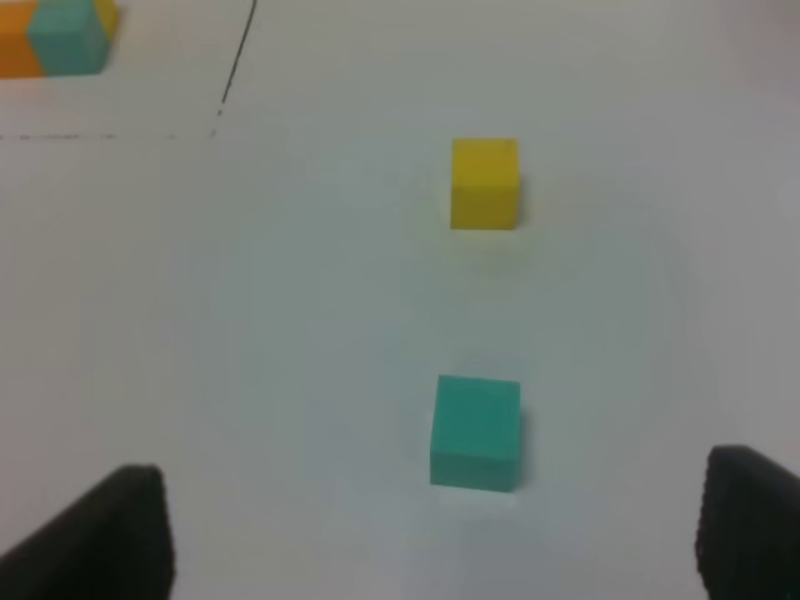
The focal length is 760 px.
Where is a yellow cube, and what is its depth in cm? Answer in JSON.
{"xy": [484, 200], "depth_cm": 43.9}
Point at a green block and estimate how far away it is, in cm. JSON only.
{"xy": [476, 449], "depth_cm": 33.6}
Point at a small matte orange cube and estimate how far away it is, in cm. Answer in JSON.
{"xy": [18, 56], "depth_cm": 52.1}
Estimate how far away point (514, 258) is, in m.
0.441
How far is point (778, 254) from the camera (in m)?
0.445
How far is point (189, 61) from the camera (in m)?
0.547
